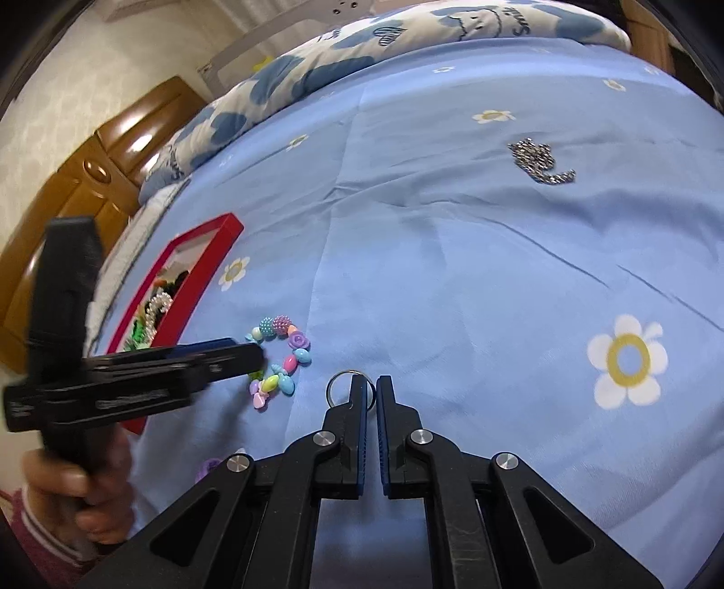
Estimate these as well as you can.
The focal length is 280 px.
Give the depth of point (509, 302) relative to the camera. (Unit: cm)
It's about 13.0 cm away.
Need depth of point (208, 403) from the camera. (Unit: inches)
7.0 in.
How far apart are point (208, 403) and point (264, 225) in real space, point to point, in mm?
~201 mm
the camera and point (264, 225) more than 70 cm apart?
No
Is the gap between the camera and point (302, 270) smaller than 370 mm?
Yes
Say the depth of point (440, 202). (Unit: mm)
Depth: 194 mm.
